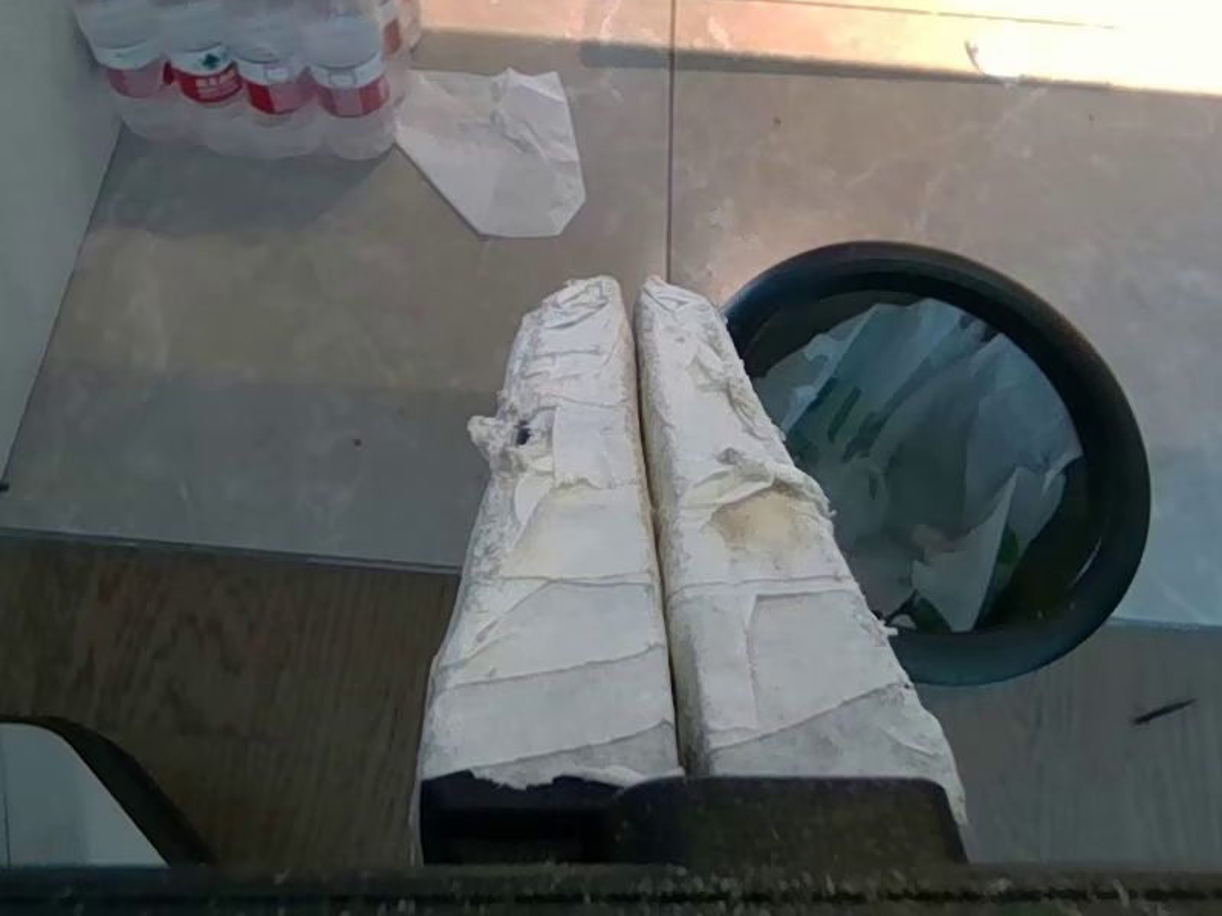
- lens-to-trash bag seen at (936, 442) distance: 54 cm
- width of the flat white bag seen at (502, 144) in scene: 16 cm
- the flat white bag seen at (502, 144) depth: 93 cm
